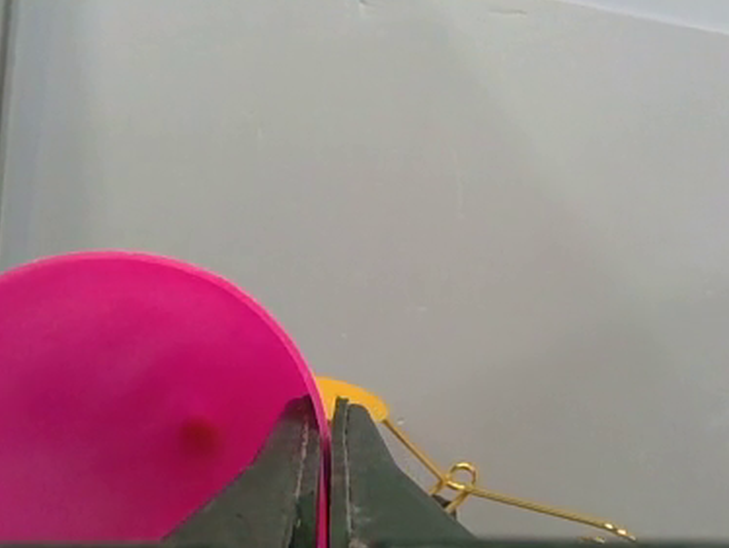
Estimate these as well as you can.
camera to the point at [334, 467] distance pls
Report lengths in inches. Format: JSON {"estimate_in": 4.2}
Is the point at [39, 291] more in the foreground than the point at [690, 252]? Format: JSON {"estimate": true}
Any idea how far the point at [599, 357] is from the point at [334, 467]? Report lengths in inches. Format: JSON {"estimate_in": 20.0}
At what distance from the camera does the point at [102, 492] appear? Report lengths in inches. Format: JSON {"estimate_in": 5.8}
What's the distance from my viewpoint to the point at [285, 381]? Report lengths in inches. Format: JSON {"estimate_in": 5.4}
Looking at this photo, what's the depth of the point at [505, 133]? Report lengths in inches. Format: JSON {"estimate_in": 23.1}
